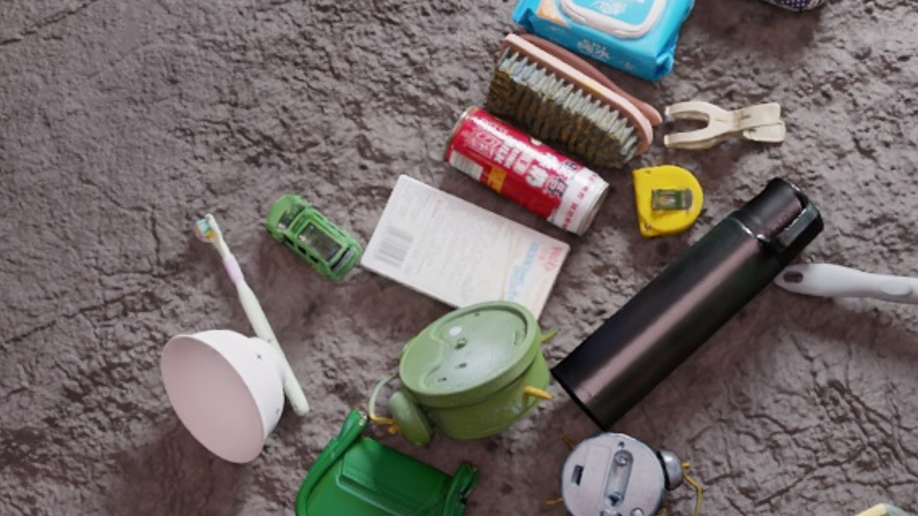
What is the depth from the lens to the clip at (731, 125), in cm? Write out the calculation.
Edges: (665, 134), (785, 134)
True span parallel to the image plane ≈ 9.9 cm
Span in the image = 785 - 665 = 120 px
Focal length ≈ 1480 px
Depth = focal length · true span / span in the image = 1480 · 9.9 / 120 = 122.1 cm
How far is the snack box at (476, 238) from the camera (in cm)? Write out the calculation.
Edges: (378, 220), (550, 294)
True span parallel to the image plane ≈ 15.6 cm
Span in the image = √((550 - 378)² + (294 - 220)²) = 187 px
Depth = focal length · true span / span in the image = 1480 · 15.6 / 187 = 123.5 cm
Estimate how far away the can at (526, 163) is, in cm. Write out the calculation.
Edges: (452, 131), (596, 211)
True span parallel to the image plane ≈ 13.6 cm
Span in the image = √((596 - 452)² + (211 - 131)²) = 165 px
Depth = focal length · true span / span in the image = 1480 · 13.6 / 165 = 122.0 cm
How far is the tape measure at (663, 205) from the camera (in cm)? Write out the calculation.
Edges: (667, 165), (667, 235)
True span parallel to the image plane ≈ 5.8 cm
Span in the image = 235 - 165 = 70 px
Depth = focal length · true span / span in the image = 1480 · 5.8 / 70 = 122.6 cm
